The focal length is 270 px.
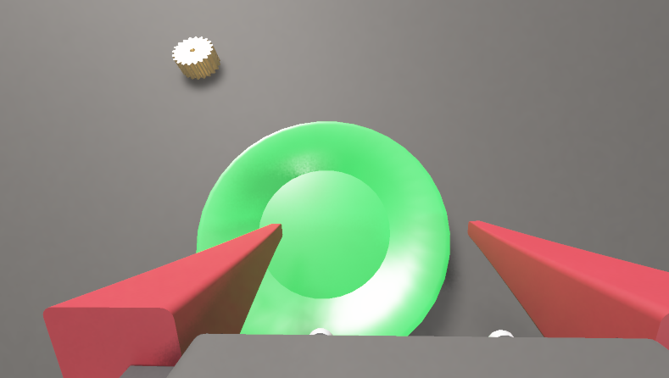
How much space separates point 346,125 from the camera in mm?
214

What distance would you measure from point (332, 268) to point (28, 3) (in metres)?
0.472

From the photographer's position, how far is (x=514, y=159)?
8.56 inches

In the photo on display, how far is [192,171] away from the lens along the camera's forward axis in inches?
8.78

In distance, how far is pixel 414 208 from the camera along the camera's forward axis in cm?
19.1

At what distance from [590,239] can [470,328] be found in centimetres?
10.9

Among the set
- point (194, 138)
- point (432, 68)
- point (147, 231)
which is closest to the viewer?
point (147, 231)

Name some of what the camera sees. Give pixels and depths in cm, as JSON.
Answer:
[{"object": "plate", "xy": [335, 230], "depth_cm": 19.4}, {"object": "gear", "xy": [196, 58], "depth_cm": 25.3}]

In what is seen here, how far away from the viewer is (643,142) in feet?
0.721

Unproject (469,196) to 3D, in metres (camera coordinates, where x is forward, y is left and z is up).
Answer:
(0.206, -0.102, -0.005)

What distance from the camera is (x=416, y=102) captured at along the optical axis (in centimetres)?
24.5

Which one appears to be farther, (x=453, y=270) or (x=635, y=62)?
(x=635, y=62)

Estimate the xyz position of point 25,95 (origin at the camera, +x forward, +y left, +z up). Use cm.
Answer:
(26.4, 29.5, 9.0)

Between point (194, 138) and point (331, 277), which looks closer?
point (331, 277)

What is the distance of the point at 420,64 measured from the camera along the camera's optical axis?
0.264m

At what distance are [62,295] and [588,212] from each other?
0.372 metres

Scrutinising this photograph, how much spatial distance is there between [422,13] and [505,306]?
0.956ft

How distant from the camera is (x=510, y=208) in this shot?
0.201 meters
